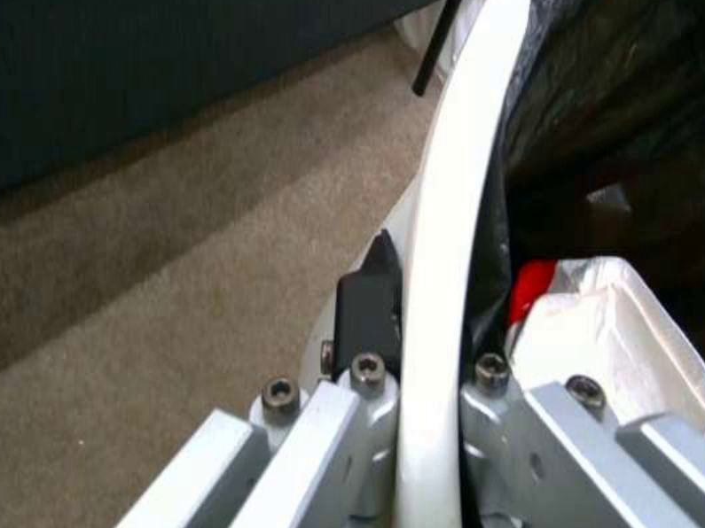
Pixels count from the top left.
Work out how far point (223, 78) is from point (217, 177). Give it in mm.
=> 229
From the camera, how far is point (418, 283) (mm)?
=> 102
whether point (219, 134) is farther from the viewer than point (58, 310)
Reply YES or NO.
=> YES
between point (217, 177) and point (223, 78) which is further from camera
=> point (217, 177)
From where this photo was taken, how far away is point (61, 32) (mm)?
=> 276
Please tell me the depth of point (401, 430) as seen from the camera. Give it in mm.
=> 97
